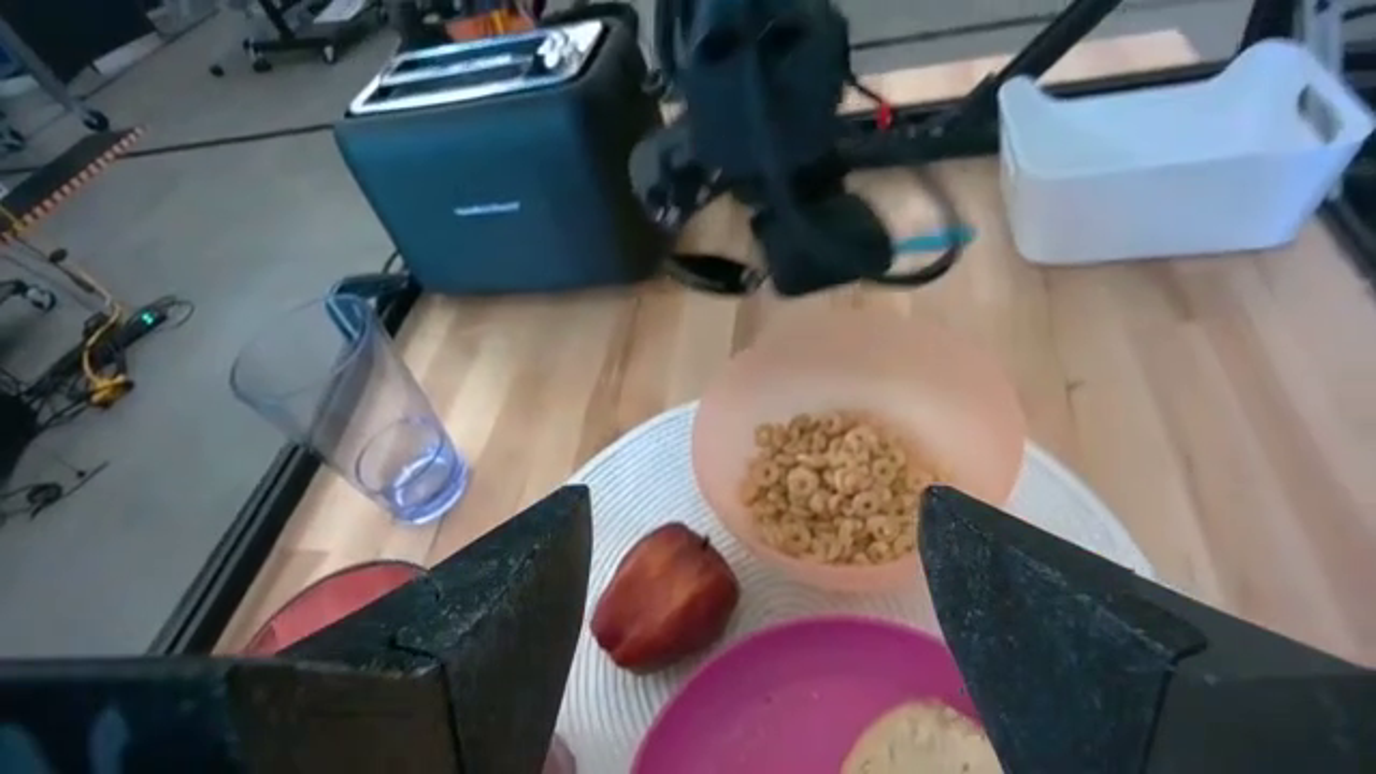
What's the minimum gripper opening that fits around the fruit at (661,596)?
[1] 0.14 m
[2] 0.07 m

2

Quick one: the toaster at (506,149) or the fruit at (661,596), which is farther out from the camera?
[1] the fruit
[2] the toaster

2

